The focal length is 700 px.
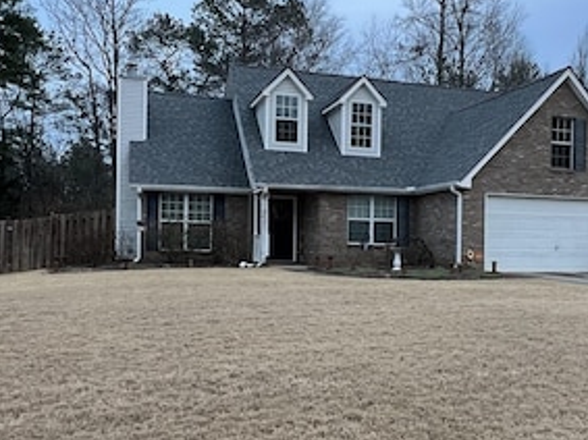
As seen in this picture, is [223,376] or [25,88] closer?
[223,376]

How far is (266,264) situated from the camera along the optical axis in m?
20.1

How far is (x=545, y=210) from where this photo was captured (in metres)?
19.5

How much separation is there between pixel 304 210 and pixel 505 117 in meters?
6.44

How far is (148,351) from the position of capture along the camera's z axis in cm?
658

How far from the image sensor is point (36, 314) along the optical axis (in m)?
8.91

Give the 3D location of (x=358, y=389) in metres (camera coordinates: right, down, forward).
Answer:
(0.49, 1.27, 5.20)

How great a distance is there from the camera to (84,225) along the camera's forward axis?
1983 centimetres

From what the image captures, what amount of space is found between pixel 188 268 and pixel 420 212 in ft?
23.2

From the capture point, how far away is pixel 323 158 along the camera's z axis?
21.0 meters

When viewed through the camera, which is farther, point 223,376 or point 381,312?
point 381,312

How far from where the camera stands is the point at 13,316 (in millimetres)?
8799

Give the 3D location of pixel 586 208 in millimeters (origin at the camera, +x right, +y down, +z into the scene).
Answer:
(8551, -338, 19797)

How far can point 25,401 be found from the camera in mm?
5182

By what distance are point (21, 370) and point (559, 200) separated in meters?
16.8

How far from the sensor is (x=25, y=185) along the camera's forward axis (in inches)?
1347

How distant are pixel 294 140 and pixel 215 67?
14.6 m

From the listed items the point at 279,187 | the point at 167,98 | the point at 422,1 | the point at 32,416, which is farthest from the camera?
the point at 422,1

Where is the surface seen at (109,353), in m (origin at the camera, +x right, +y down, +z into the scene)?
(-1.66, 1.23, 6.54)

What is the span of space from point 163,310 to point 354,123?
13653 millimetres

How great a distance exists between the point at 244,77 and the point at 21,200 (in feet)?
48.5

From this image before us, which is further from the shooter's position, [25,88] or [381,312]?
[25,88]

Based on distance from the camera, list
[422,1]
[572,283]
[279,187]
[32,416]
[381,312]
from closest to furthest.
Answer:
[32,416] < [381,312] < [572,283] < [279,187] < [422,1]
